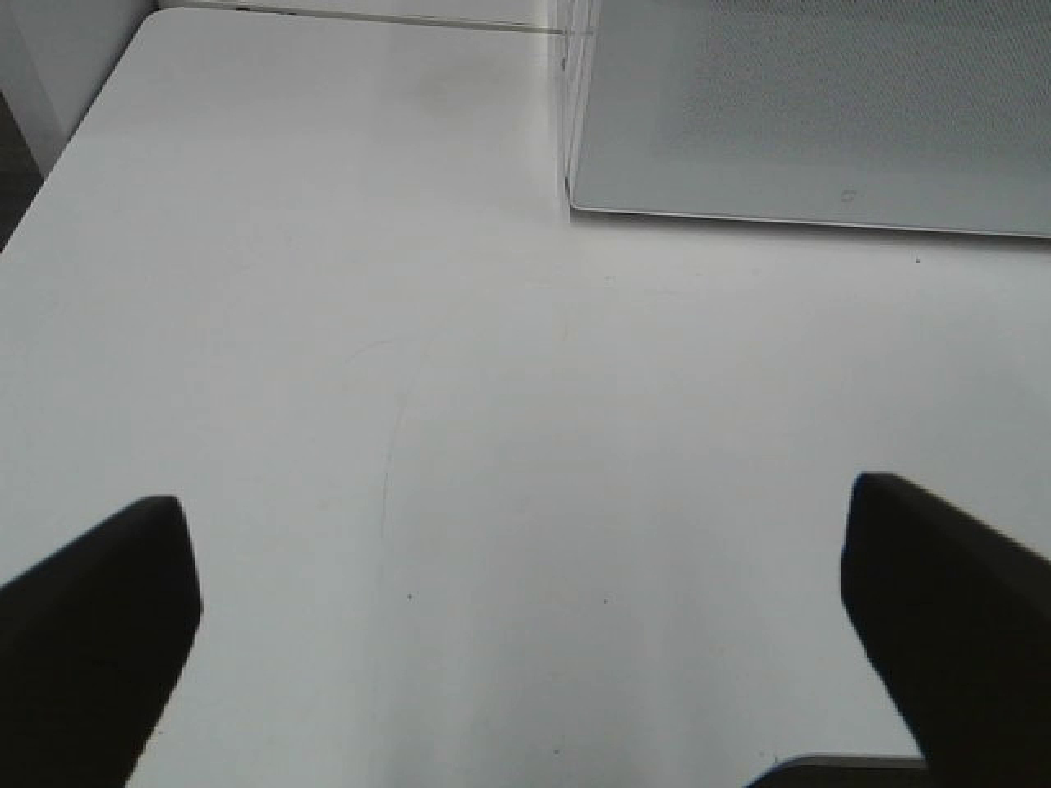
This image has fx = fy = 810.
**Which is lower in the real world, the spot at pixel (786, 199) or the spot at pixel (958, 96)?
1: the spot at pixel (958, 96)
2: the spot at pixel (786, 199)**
2

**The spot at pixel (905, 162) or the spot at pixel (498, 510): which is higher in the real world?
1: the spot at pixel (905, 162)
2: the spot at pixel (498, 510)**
1

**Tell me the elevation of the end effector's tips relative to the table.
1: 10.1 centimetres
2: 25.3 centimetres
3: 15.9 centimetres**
2

